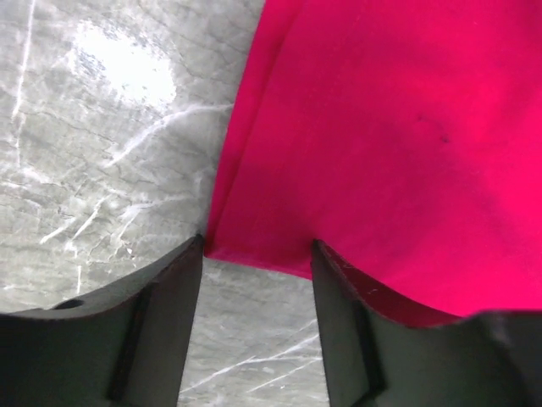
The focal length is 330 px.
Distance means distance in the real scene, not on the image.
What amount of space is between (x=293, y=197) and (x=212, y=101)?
0.160ft

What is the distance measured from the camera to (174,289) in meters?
0.107

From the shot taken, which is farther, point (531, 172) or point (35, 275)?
point (35, 275)

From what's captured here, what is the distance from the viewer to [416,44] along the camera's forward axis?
10.4 centimetres

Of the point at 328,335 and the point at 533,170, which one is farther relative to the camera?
the point at 533,170

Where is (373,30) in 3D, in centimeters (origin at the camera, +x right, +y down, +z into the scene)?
(3.2, -5.4, 10.2)

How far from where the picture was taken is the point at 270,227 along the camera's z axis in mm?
144

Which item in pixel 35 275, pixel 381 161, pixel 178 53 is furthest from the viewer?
pixel 35 275

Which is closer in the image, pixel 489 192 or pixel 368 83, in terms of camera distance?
pixel 368 83

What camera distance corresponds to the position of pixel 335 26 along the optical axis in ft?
0.332

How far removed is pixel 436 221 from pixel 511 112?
0.165 feet

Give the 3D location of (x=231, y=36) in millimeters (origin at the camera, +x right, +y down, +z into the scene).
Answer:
(-12, -54, 105)

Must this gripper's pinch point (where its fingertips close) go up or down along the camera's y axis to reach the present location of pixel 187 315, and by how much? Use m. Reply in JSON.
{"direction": "down", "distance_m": 0.024}

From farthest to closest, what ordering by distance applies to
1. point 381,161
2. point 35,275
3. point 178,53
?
point 35,275
point 381,161
point 178,53

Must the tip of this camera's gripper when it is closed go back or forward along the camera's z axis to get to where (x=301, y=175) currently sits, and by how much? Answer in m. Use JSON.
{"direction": "back", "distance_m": 0.019}

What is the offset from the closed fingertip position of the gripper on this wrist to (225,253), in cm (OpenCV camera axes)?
(-1.4, 0.4, 0.1)

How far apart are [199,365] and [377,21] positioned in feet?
0.670

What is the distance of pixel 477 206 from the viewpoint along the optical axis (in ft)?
0.461

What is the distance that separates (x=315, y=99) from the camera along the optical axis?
114 mm

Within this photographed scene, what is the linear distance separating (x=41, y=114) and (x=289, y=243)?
0.108m

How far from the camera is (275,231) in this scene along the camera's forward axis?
0.145m

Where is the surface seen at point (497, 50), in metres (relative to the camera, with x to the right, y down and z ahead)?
(0.074, -0.050, 0.106)

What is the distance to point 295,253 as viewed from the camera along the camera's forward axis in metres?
0.152

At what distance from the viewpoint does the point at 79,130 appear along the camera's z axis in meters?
0.121

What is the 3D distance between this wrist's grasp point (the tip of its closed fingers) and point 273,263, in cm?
1.3

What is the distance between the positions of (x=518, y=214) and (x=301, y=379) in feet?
0.527

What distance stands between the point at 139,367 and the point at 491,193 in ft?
0.472
